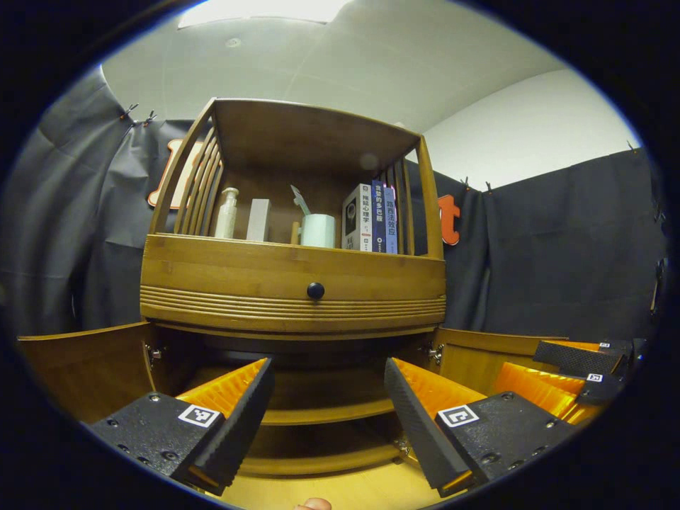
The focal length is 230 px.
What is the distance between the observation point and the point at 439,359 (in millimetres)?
371

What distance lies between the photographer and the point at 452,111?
1435 mm

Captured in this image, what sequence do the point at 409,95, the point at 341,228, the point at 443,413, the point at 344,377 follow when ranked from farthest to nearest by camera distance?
the point at 409,95
the point at 341,228
the point at 344,377
the point at 443,413

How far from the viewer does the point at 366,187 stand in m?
0.639

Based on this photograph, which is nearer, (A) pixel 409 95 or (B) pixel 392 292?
(B) pixel 392 292

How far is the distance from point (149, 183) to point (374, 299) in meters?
0.871

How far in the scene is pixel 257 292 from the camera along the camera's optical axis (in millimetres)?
304

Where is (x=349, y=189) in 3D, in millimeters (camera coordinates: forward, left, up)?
(807, -37, 275)

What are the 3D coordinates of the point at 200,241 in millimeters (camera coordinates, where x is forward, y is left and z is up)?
(287, 205, 23)

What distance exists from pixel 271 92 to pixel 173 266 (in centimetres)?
193.9

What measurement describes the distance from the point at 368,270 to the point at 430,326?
184 mm

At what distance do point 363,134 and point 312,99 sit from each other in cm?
146.8

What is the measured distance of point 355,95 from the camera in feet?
4.716

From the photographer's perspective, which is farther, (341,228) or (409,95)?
(409,95)

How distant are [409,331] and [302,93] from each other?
201.7cm

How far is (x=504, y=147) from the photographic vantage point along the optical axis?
1.023m

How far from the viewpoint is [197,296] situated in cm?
27.5

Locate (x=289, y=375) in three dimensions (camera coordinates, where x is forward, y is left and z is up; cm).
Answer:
(57.2, 14.6, -40.7)

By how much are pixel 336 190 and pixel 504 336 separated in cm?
71.9

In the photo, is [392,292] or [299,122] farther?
[299,122]

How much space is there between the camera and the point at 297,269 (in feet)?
1.076

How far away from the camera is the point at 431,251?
0.455m

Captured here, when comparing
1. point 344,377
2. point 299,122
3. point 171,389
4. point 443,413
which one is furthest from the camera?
point 344,377
